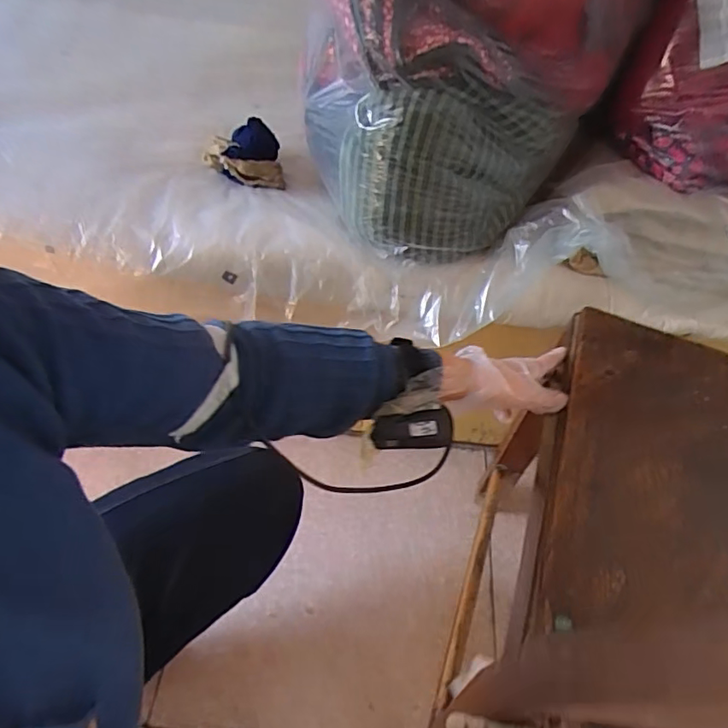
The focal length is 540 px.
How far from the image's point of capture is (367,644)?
83.1 cm

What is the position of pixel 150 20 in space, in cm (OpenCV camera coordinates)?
(-40.2, -64.8, 102.3)

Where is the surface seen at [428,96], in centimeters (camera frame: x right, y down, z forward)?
(6.8, -28.3, 57.5)

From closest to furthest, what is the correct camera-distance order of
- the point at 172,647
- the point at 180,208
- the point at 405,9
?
the point at 405,9, the point at 172,647, the point at 180,208

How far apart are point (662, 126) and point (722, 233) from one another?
5.99 inches

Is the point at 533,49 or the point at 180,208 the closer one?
the point at 533,49

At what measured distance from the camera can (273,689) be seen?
0.791 meters

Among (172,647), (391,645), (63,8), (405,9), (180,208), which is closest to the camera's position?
(405,9)

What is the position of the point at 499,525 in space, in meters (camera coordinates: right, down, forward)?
(0.243, 0.289, 0.973)

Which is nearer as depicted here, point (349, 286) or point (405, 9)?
point (405, 9)

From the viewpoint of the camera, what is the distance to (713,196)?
665 millimetres

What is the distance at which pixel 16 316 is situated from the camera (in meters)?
0.271

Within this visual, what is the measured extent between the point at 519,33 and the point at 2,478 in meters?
0.581

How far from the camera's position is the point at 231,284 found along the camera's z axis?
0.698 m

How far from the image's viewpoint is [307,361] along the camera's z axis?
45.2 cm

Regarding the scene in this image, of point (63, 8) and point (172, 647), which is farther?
point (63, 8)

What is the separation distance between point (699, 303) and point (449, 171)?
0.364 metres

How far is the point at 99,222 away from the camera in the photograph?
0.692 metres

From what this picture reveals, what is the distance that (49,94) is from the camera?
0.876 m

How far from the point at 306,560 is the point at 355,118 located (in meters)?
0.669

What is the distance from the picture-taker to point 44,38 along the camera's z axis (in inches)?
36.72

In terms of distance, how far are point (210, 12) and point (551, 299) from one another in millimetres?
997

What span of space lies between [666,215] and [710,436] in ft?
0.909
